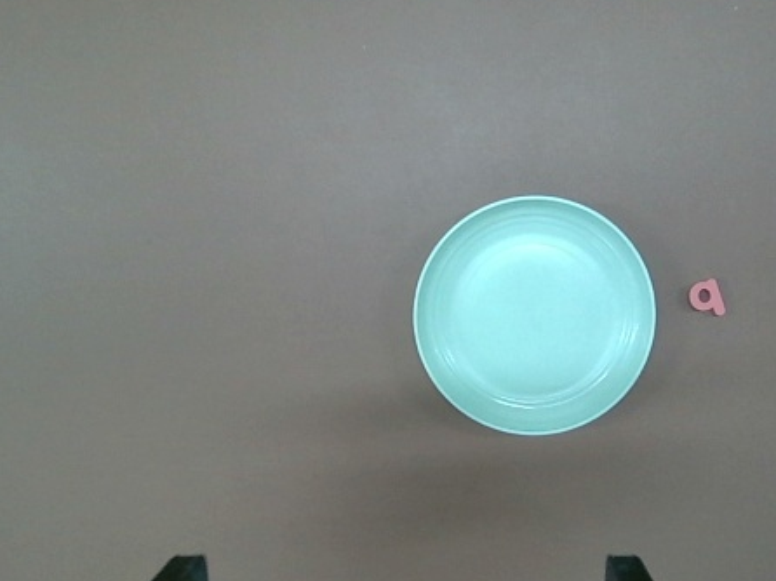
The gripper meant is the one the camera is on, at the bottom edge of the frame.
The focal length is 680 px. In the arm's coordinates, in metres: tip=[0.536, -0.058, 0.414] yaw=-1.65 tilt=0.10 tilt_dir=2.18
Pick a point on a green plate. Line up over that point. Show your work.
Green plate: pixel (535, 317)
Spot straight below the gripper: (475, 316)
Gap right in the picture: about 0.049 m
Gap up in the picture: about -0.001 m
Picture right, in the arm's axes = (cos(yaw), sin(yaw)) = (cos(-1.65), sin(-1.65)) = (-0.079, -0.997)
Picture up, in the arm's axes = (-sin(yaw), cos(yaw)) = (0.997, -0.079)
Move = gap right * picture right + gap up * picture up = 0.049 * (-0.079, -0.997) + (-0.001) * (0.997, -0.079) = (-0.005, -0.049) m
New position = tip + move = (0.536, -0.058) + (-0.005, -0.049) = (0.531, -0.107) m
Length of the move = sqrt((-0.005)^2 + (-0.049)^2) = 0.049 m
Lined up before the move (within 0.02 m)? 0.049 >= 0.02, so no
